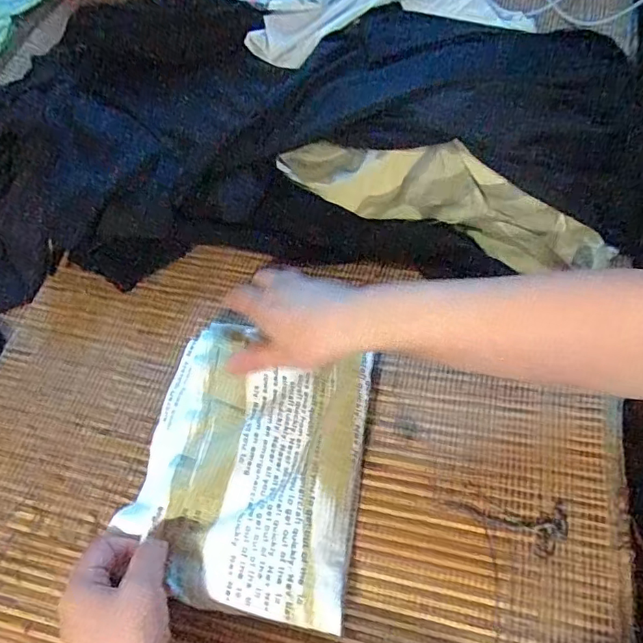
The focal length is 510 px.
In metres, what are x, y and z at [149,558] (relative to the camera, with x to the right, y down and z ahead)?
(-0.109, 0.151, 0.322)

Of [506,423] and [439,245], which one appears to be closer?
[506,423]

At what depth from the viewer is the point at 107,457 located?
41.9 cm

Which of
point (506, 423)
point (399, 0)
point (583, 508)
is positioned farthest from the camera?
point (399, 0)

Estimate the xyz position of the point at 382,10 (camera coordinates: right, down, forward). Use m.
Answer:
(0.061, -0.303, 0.520)

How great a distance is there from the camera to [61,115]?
571mm

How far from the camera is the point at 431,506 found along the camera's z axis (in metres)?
0.37

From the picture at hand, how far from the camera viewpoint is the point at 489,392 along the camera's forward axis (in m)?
0.40

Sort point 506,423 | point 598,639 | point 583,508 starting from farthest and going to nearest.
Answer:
point 506,423 > point 583,508 > point 598,639

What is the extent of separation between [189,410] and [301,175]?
0.798 feet

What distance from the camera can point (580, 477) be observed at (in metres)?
0.36

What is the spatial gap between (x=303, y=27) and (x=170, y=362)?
1.157 feet

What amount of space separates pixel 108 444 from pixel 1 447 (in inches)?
3.44

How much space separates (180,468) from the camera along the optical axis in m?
0.35

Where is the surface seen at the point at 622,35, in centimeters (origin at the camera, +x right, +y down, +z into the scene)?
(33.2, -31.2, 56.9)

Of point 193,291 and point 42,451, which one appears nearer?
point 42,451

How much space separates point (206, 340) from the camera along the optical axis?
423 mm

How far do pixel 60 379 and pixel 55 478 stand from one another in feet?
0.30

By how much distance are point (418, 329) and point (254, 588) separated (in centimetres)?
19.9

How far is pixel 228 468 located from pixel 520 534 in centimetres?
21.0

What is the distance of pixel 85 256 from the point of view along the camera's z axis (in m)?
0.52

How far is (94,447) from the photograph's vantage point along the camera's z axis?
42.5cm
